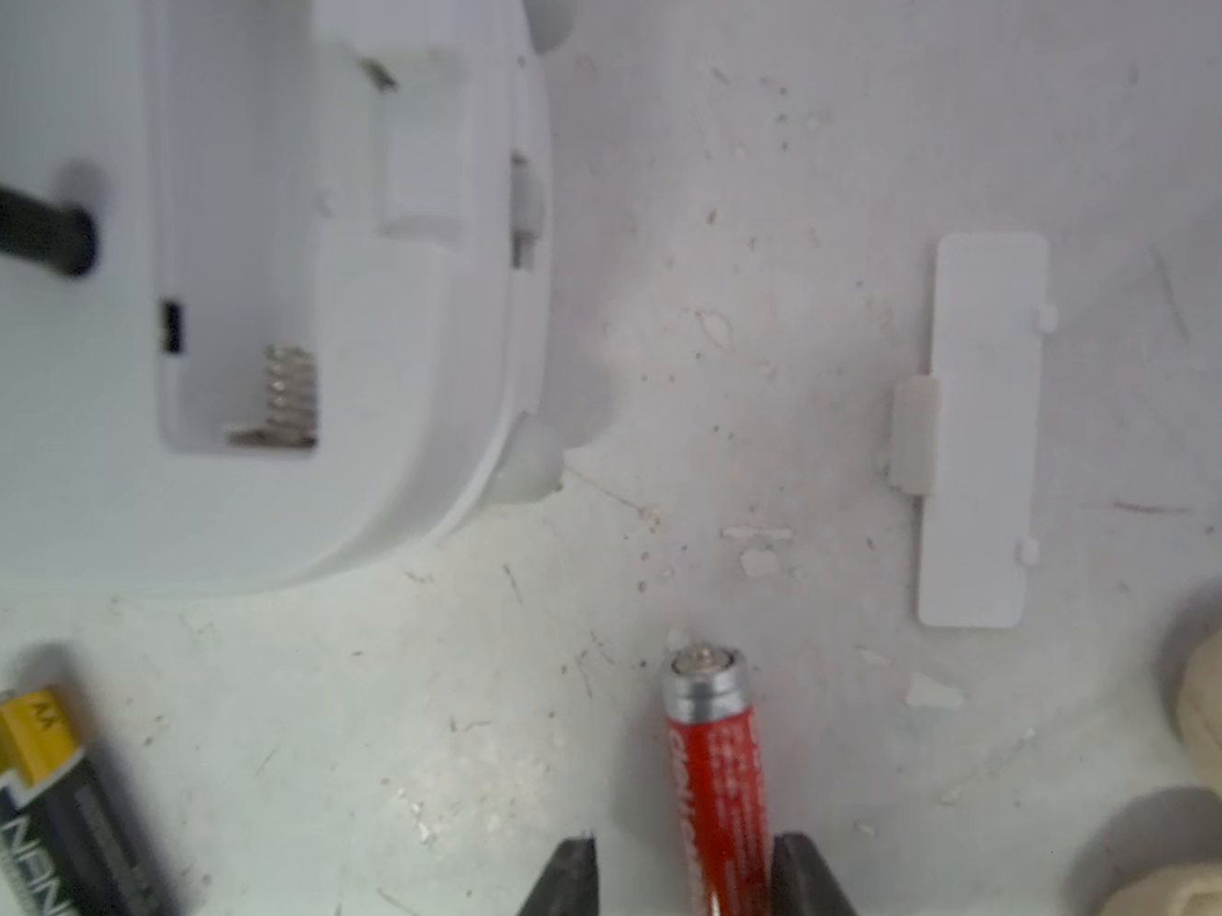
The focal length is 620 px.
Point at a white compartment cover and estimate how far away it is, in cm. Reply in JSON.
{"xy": [976, 432], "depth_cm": 9.9}
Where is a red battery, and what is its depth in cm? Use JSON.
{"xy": [714, 822], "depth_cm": 9.4}
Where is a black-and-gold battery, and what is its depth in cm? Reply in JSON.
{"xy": [59, 841], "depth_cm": 10.1}
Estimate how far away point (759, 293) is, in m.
0.098
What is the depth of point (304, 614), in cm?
10.6
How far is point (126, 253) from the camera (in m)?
0.061
